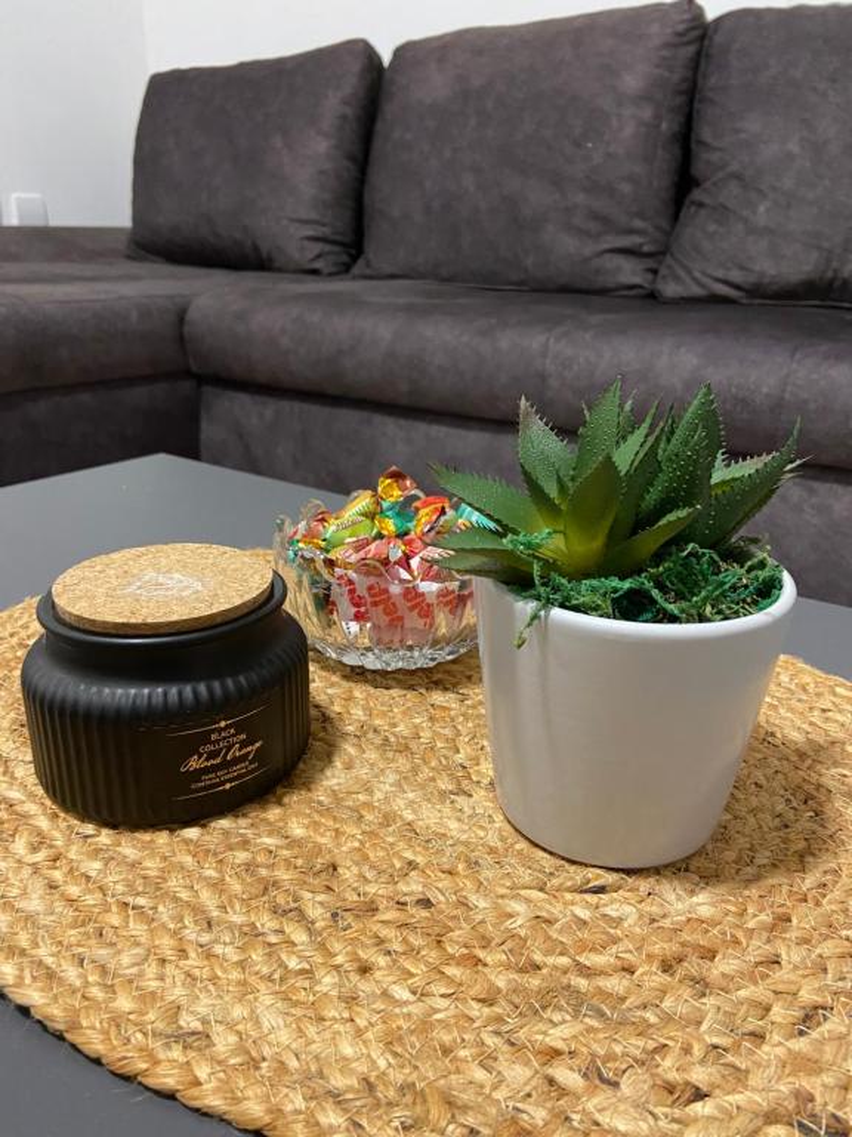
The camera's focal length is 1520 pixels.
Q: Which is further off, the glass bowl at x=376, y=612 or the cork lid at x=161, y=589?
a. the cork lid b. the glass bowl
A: b. the glass bowl
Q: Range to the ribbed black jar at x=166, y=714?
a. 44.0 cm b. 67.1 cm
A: b. 67.1 cm
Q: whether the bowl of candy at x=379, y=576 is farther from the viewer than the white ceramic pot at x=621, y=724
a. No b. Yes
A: b. Yes
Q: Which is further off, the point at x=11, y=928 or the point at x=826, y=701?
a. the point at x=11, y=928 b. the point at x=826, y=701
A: b. the point at x=826, y=701
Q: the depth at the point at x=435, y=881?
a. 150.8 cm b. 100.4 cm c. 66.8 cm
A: c. 66.8 cm
